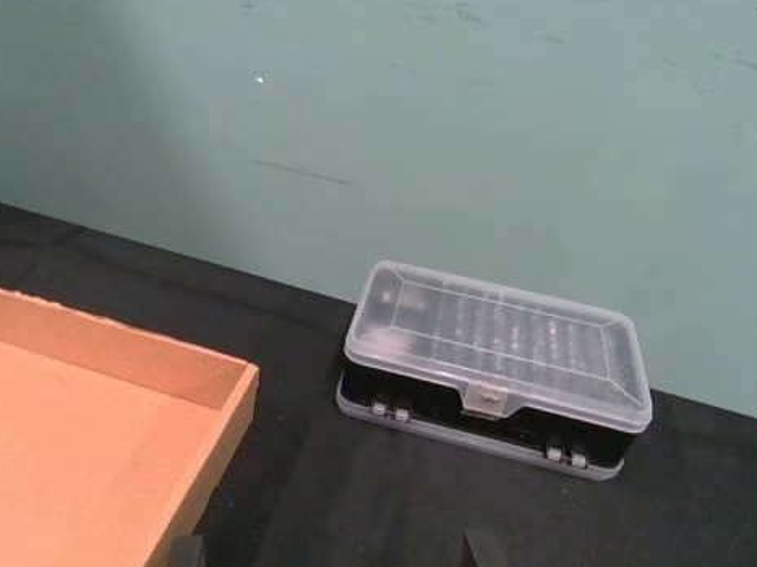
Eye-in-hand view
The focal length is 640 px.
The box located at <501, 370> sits 33 cm from the camera.
